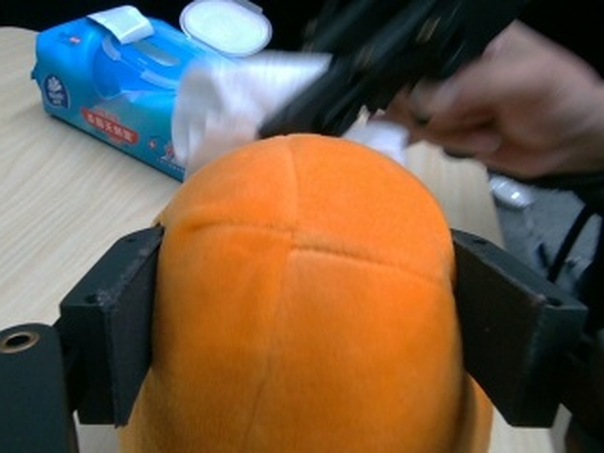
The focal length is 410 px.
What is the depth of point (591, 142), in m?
0.207
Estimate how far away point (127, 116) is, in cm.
29.7
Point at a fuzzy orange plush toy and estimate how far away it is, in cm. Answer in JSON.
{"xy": [308, 350], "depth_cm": 7.2}
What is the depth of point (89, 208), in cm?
27.7
